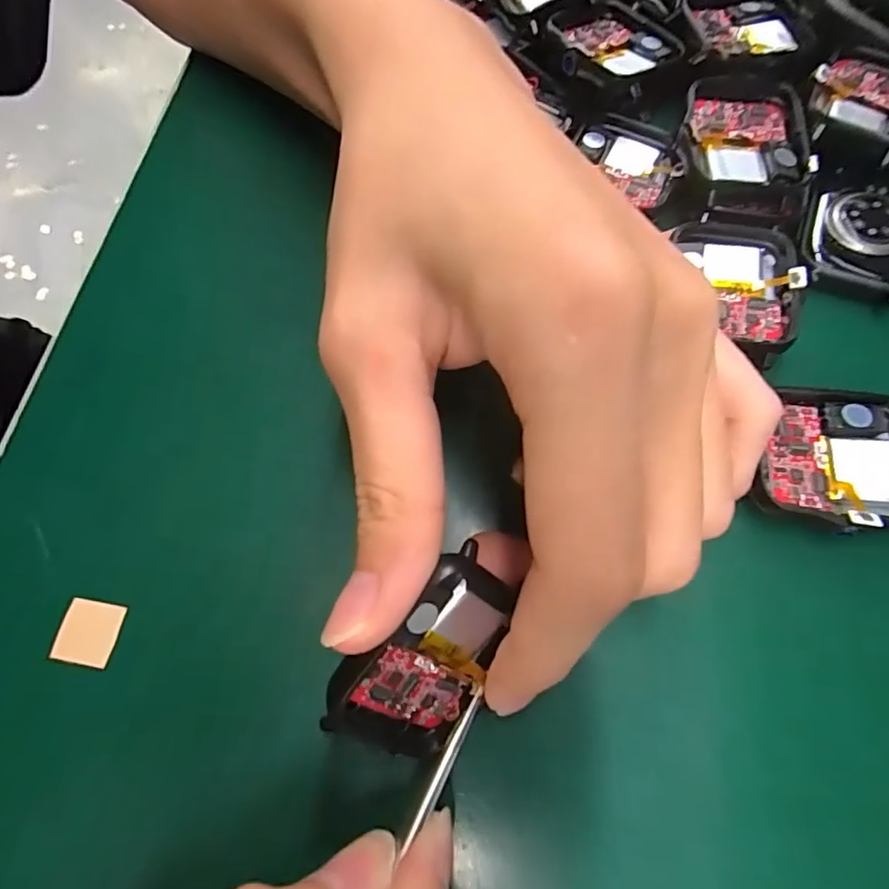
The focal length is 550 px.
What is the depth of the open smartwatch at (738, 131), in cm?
17.4
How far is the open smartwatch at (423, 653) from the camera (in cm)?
12.5
